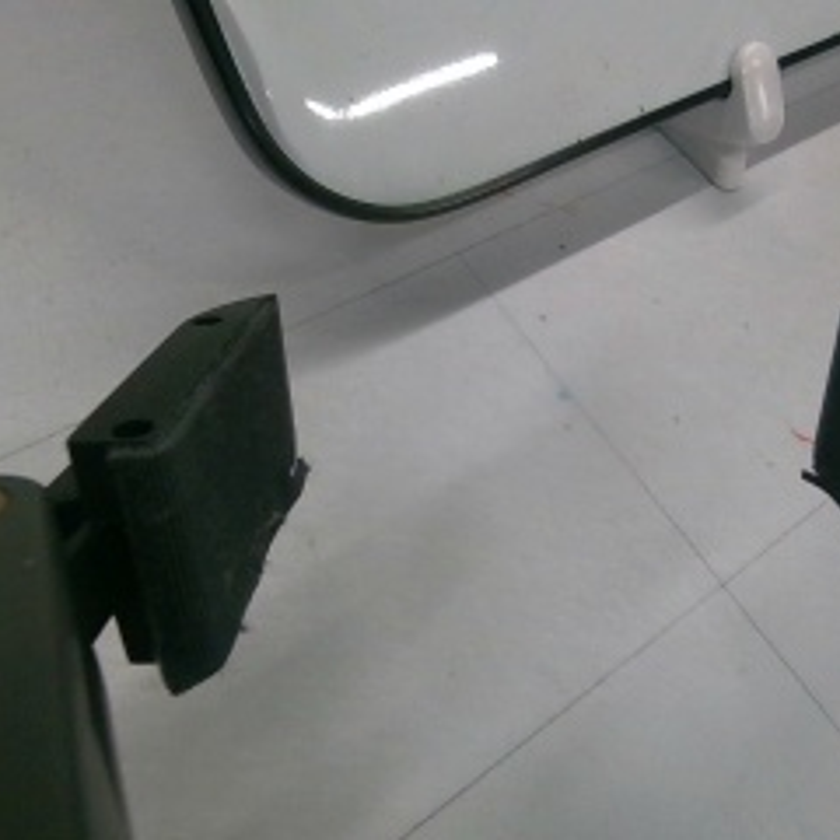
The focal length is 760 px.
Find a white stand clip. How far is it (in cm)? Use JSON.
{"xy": [729, 127], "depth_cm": 18.3}
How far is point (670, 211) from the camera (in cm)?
19.3
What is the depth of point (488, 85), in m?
0.143
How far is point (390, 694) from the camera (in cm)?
12.9
